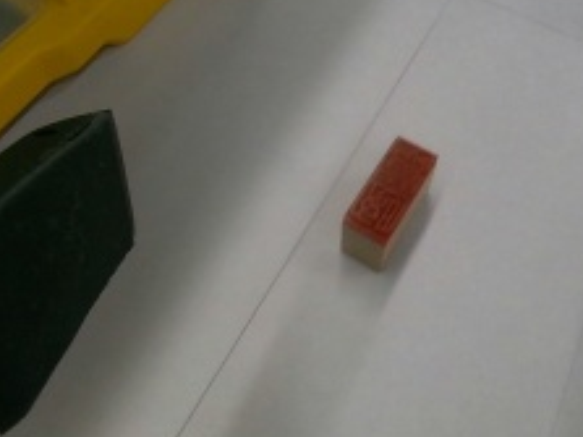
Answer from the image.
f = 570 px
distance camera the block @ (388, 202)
about 16.8cm
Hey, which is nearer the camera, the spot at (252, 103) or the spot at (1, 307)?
the spot at (1, 307)
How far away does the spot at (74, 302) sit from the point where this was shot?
about 8.4cm
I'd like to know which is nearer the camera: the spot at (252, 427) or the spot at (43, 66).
the spot at (252, 427)
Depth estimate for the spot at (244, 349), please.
about 17.1cm
